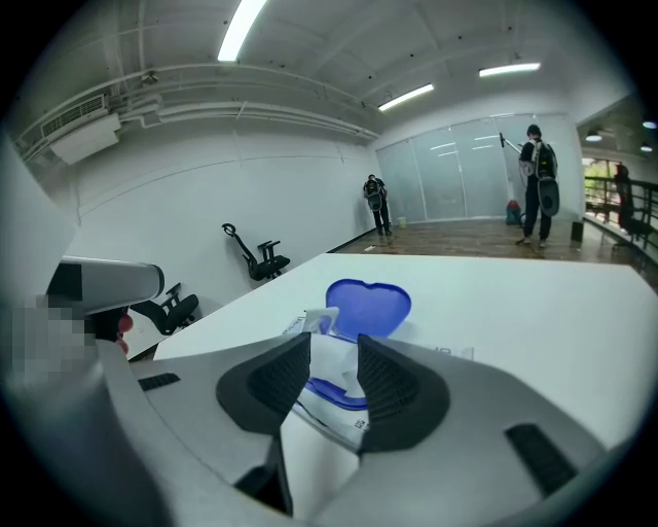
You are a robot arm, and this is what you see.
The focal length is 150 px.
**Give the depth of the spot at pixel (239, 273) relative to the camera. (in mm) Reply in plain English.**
From the lens, the spot at pixel (239, 273) is about 2068 mm away.

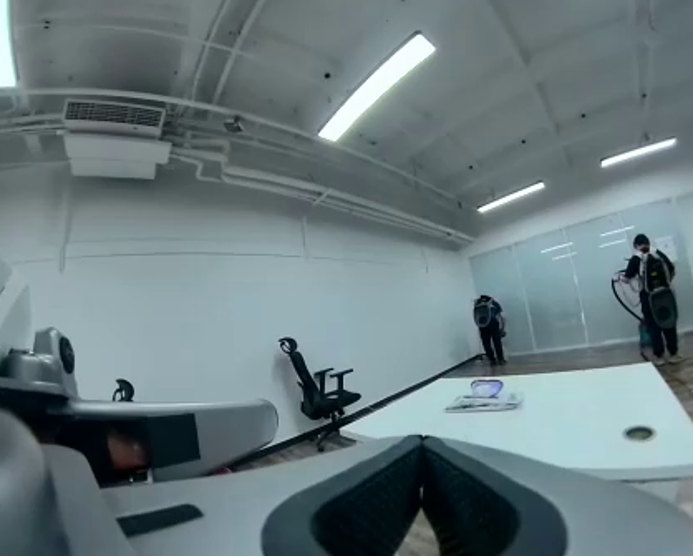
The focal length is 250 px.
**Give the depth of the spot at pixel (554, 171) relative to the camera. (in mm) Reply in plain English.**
From the lens, the spot at pixel (554, 171) is about 3605 mm away.

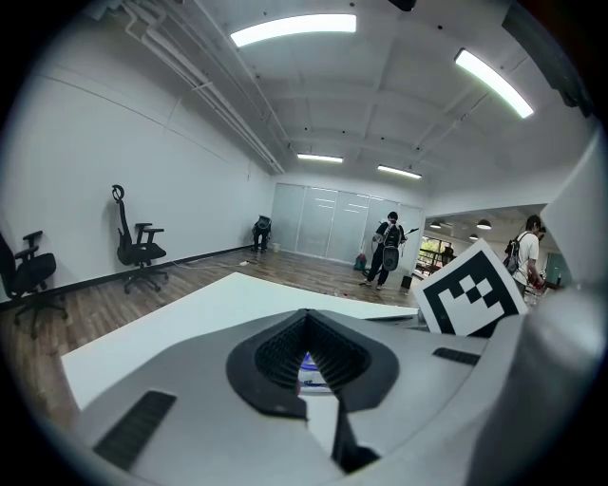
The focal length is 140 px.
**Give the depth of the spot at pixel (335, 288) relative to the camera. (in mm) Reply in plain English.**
From the lens, the spot at pixel (335, 288) is about 2370 mm away.

